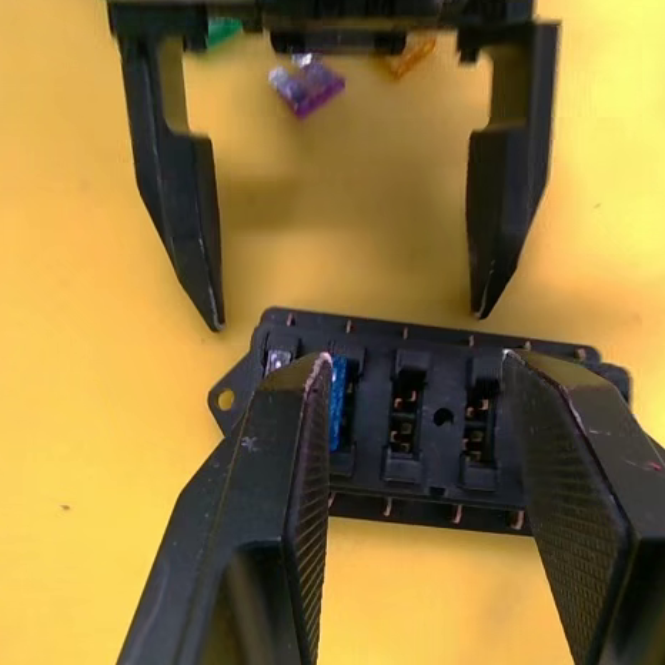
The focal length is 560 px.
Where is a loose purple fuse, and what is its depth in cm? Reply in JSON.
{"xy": [307, 87], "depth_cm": 17.3}
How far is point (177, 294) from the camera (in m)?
0.157
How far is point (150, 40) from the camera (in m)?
0.121
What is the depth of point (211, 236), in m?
0.142
